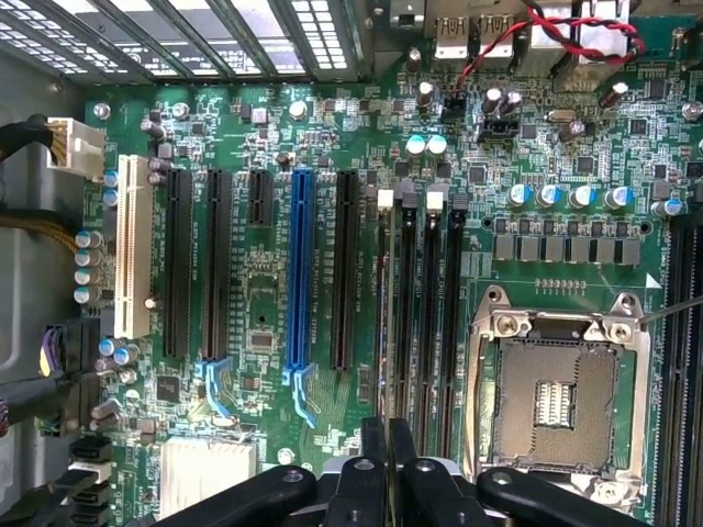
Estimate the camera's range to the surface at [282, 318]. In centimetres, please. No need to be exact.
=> Looking through the camera, the surface at [282, 318] is about 21 cm away.
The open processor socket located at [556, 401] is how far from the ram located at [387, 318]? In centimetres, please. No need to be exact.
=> In the real scene, the ram located at [387, 318] and the open processor socket located at [556, 401] are separated by 8 cm, point to point.
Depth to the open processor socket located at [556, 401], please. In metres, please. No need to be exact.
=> Seen from the camera, the open processor socket located at [556, 401] lies at a depth of 0.19 m.
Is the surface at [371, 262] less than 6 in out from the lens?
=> No.
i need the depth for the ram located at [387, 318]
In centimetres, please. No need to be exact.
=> The ram located at [387, 318] has a depth from the camera of 20 cm.
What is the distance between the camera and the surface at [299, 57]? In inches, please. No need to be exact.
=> The distance from the camera to the surface at [299, 57] is 7 in.
